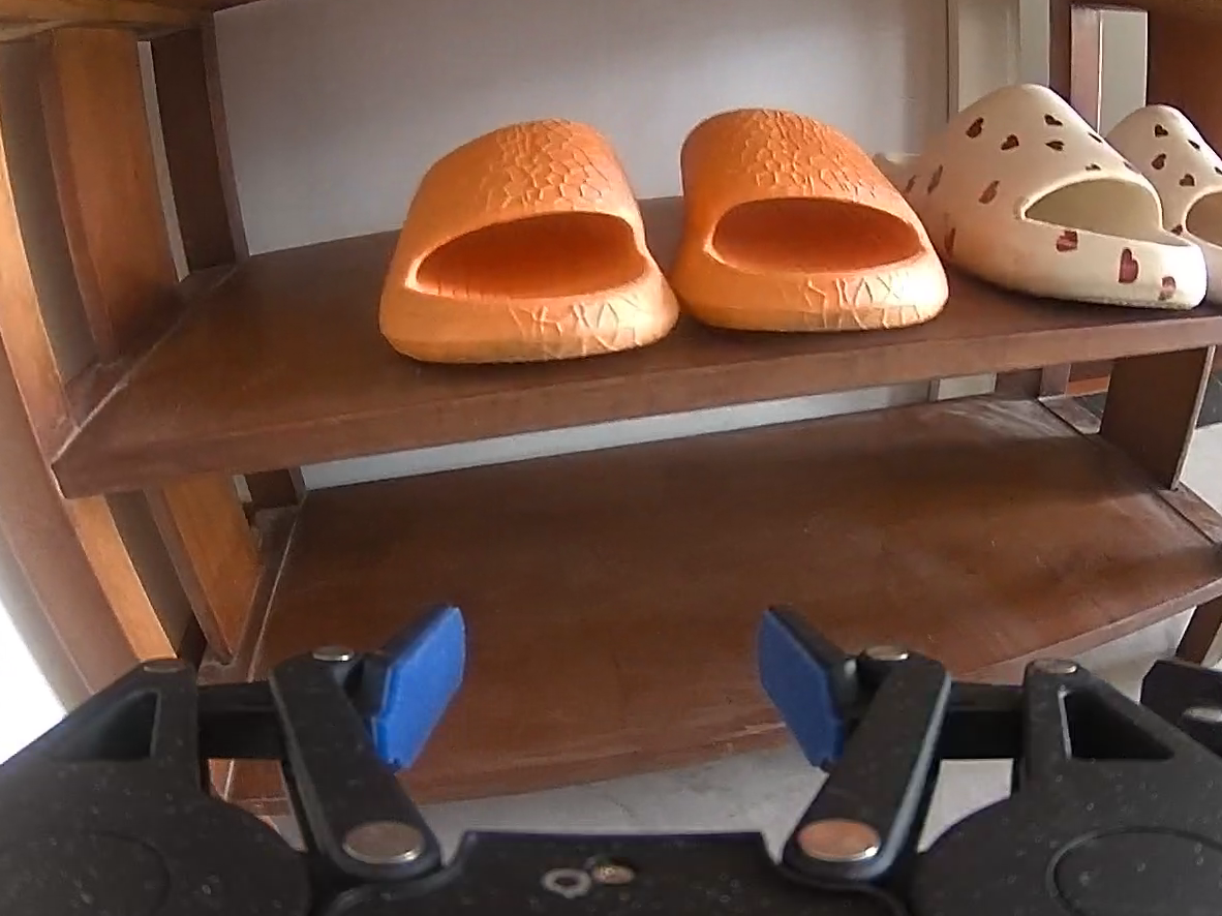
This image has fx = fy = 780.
Side to side, the width of the orange slipper located at x=522, y=256 is about 0.091 m.
Between the wooden shoe rack and the orange slipper located at x=522, y=256, the one that comes first in depth is the orange slipper.
